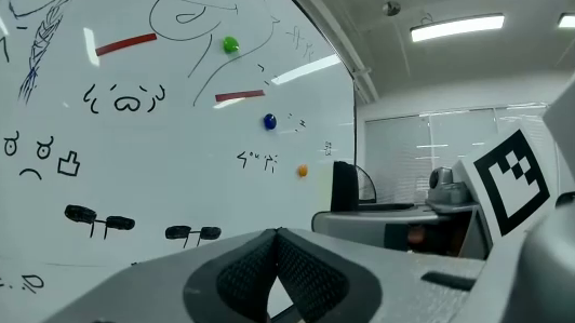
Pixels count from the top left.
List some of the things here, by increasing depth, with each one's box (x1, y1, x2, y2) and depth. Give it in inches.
- green round magnet: [223, 36, 240, 53]; 9.4 in
- ceiling light: [271, 54, 340, 85]; 22.7 in
- white window blind: [365, 117, 432, 203]; 94.6 in

